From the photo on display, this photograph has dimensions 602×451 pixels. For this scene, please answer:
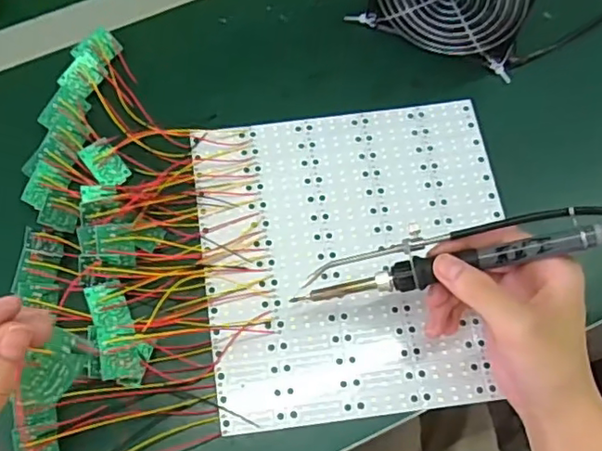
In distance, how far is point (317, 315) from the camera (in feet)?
1.36

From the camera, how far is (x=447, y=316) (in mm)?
383

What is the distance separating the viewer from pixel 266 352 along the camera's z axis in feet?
1.32

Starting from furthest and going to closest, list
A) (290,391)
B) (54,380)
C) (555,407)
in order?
(290,391)
(555,407)
(54,380)

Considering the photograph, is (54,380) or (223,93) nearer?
(54,380)

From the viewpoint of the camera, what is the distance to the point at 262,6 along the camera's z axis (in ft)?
1.76

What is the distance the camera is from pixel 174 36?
512mm

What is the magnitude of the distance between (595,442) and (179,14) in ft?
1.49

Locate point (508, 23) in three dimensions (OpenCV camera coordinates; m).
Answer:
(0.154, -0.149, 0.473)

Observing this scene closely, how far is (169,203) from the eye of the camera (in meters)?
0.44

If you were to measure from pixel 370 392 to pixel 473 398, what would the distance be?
0.228 feet

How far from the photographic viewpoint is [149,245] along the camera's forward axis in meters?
0.42

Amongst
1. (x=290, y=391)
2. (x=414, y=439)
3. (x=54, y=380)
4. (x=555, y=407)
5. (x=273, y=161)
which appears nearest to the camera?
(x=54, y=380)

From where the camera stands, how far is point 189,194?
0.45m

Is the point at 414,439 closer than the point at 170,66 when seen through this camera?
No

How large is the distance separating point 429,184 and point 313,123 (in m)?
0.10

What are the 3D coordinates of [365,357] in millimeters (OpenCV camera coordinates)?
(44, 93, 404)

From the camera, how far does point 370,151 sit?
1.565 feet

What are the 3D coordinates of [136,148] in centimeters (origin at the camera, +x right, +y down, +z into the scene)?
(-12.9, -5.8, 45.8)

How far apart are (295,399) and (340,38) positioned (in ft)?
1.06

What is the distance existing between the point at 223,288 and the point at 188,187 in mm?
86

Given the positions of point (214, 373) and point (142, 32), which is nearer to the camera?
point (214, 373)

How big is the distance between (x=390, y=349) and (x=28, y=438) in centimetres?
24.9
